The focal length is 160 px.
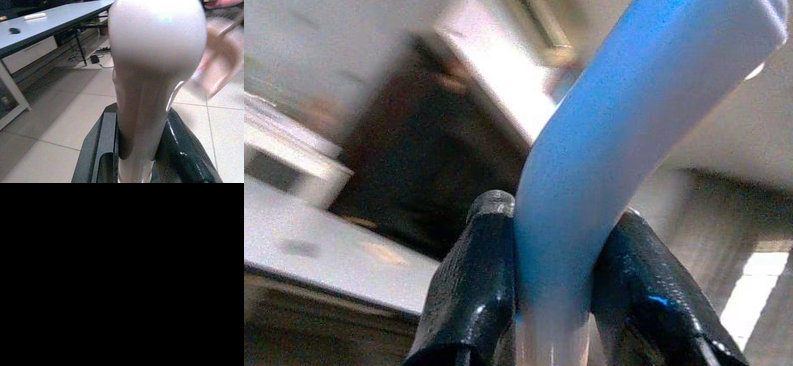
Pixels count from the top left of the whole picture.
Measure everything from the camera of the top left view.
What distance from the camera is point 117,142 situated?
63 mm

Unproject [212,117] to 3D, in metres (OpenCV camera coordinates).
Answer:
(0.544, 0.153, 0.944)

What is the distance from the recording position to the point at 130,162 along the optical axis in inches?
2.98

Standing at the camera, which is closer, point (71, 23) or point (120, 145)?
point (120, 145)

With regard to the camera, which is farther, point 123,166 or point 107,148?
point 123,166

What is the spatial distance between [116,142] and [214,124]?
3.330ft

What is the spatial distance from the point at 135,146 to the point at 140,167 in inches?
0.71

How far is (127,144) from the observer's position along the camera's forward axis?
6.8 cm

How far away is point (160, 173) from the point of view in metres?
0.068

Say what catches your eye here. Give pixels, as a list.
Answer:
- small broom (156, 42)

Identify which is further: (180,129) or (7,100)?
(7,100)

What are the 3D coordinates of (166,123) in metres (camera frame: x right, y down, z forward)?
(0.018, 0.013, 0.064)

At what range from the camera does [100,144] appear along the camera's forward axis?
0.202 ft

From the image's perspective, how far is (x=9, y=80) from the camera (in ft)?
3.422

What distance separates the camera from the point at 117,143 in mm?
63

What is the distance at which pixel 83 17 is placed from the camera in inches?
30.96

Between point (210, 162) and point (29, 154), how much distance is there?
1.071m
